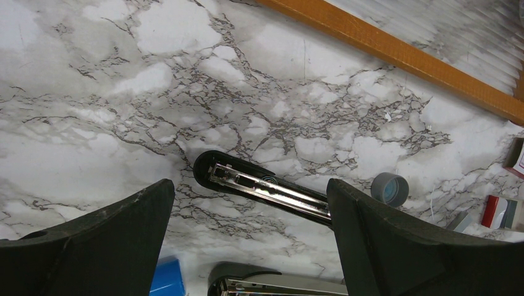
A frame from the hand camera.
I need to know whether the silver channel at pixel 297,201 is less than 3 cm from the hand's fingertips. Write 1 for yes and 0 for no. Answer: 0
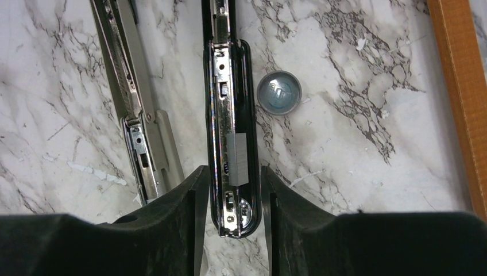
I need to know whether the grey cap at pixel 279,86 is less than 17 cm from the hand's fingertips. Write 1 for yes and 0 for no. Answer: 1
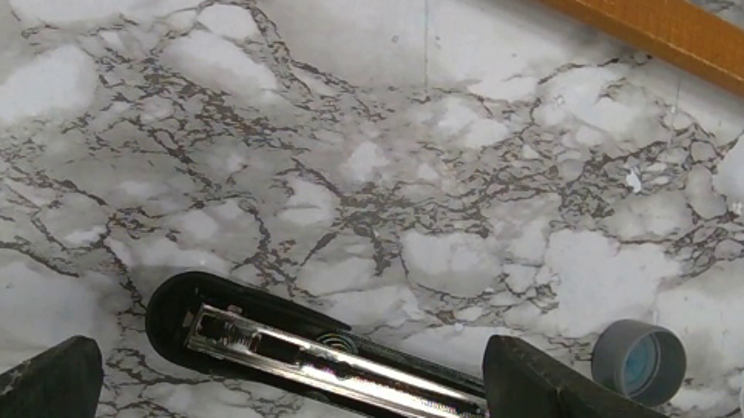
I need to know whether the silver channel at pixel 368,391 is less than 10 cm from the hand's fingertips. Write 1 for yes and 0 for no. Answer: 1
